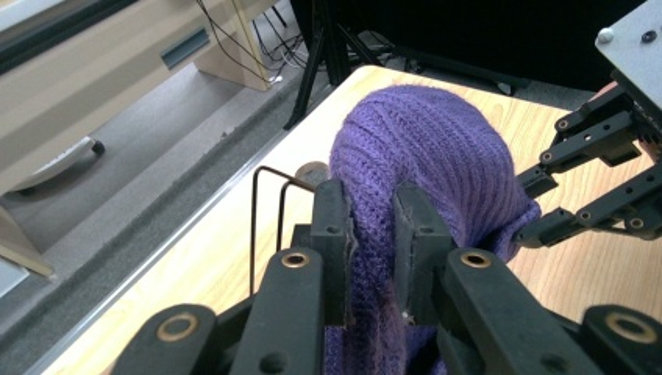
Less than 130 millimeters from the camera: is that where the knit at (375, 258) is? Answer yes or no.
yes
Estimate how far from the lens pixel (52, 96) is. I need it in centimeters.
It's roughly 101.6 centimeters from the lens.
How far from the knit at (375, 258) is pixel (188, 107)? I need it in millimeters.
Around 1821 millimeters, point to point.
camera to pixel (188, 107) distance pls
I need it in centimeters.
About 170.2 centimeters from the camera.
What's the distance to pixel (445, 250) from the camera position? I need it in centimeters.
Around 7.8 centimeters.
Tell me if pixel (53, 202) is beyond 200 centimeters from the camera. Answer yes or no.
no
